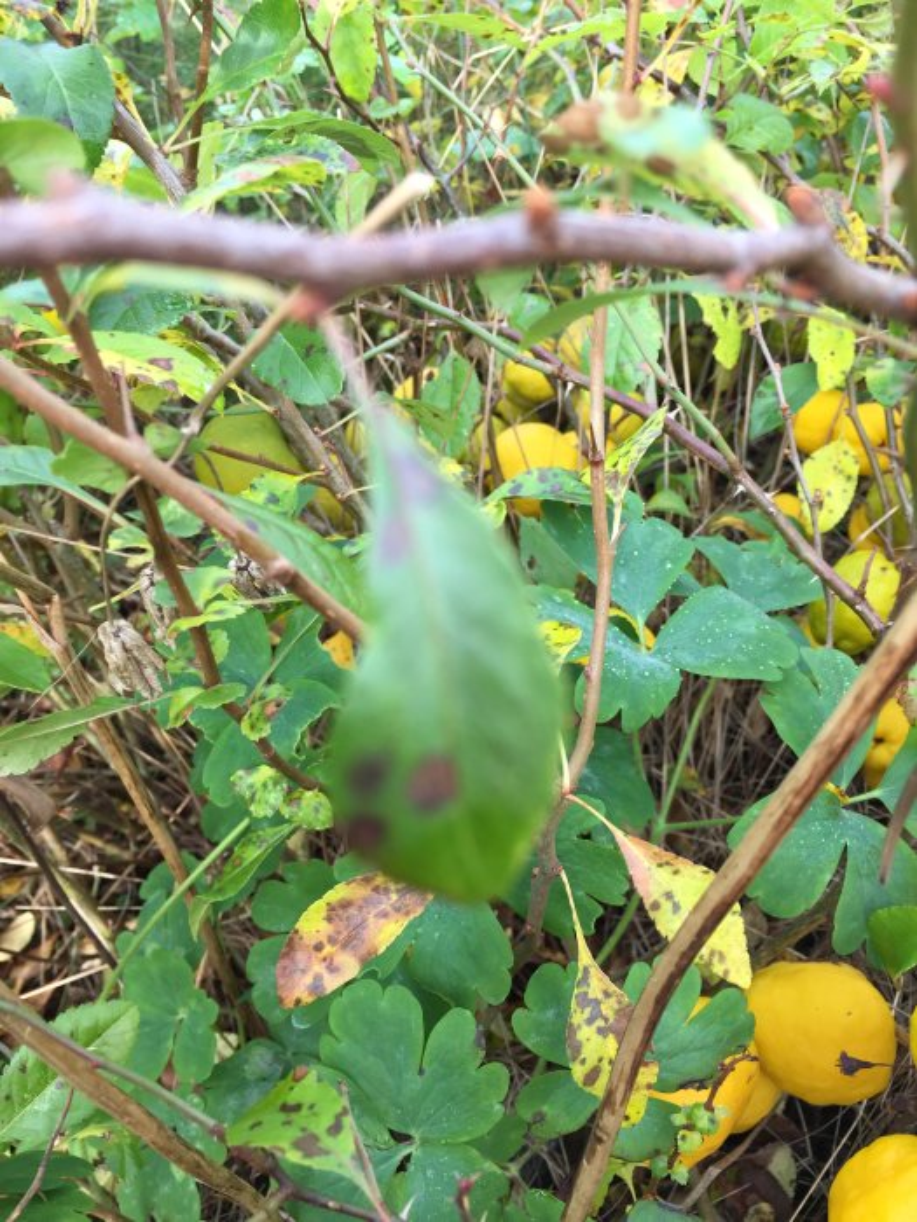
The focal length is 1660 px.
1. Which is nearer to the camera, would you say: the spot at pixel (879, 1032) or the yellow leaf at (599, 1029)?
The yellow leaf at (599, 1029)
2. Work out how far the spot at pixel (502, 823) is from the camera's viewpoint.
24.6 cm
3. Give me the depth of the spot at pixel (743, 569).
54.1 cm
